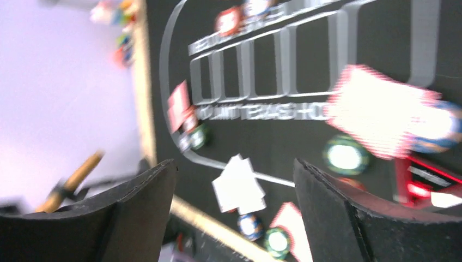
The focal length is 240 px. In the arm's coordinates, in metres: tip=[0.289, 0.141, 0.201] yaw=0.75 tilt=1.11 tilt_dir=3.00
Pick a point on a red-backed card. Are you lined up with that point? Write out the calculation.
Red-backed card: pixel (287, 220)
Going straight down, the gripper lands at: (354, 154)
Error right in the picture ≈ -0.106 m
Error up in the picture ≈ -0.113 m
Picture right, in the arm's axes = (cos(yaw), sin(yaw)) = (cos(0.75), sin(0.75)) = (0.732, 0.682)
Picture up, in the arm's axes = (-sin(yaw), cos(yaw)) = (-0.682, 0.732)
Move = error right × picture right + error up × picture up = -0.106 × (0.732, 0.682) + (-0.113) × (-0.682, 0.732) = (-0.001, -0.155) m
Target = tip + move = (0.289, 0.141) + (-0.001, -0.155) = (0.288, -0.014) m
Length of the move = √((-0.001)² + (-0.155)²) = 0.155 m
Lined up (within 0.02 m)? 0.155 ≥ 0.02, so no
